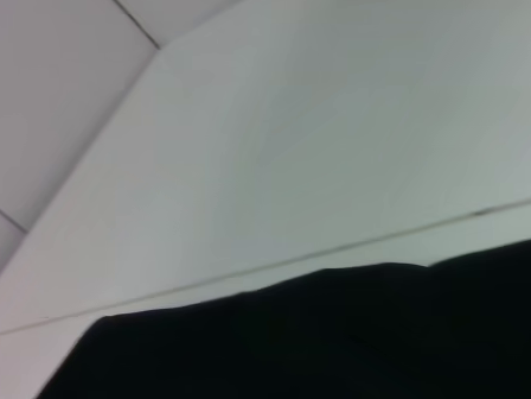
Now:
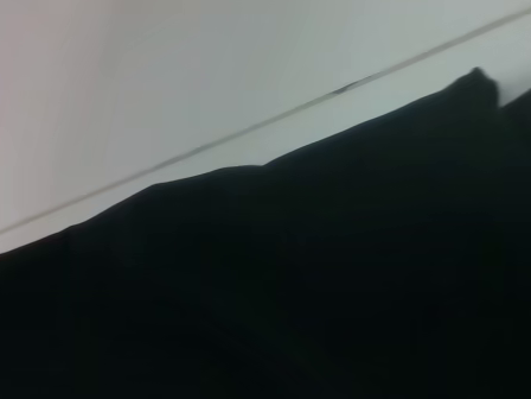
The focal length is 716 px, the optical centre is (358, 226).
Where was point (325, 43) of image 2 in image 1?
[467, 165]
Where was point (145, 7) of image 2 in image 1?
[301, 108]
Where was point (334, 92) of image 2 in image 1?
[473, 212]
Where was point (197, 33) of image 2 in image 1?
[347, 139]
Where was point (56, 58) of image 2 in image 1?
[216, 143]
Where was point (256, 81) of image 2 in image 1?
[399, 191]
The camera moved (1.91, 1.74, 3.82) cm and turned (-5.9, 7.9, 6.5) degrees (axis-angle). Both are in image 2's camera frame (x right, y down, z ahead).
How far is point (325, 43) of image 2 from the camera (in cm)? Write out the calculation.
Match in image 1: (467, 165)
Lens distortion: small
Without the rotation = (467, 165) rotated by (5.9, -7.9, -6.5) degrees = (357, 84)
Disparity in y = 84 − 43 = 41 px
Pixels from centre = 84 − 226 = -142 px
Depth = (focal length × move down − pixels from centre × move ahead) ÷ disparity = (716 × 1.74 − (-142) × 3.82) ÷ 41 = (1245.84 − (-542.44)) ÷ 41 = 1788.28 ÷ 41 = 43.6 cm
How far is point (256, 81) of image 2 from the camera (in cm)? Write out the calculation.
Match in image 1: (399, 191)
Lens distortion: small
Without the rotation = (399, 191) rotated by (5.9, -7.9, -6.5) degrees = (292, 118)
Disparity in y = 118 − 81 = 37 px
Pixels from centre = 118 − 226 = -108 px
Depth = (focal length × move down − pixels from centre × move ahead) ÷ disparity = (716 × 1.74 − (-108) × 3.82) ÷ 37 = (1245.84 − (-412.56)) ÷ 37 = 1658.4 ÷ 37 = 44.8 cm
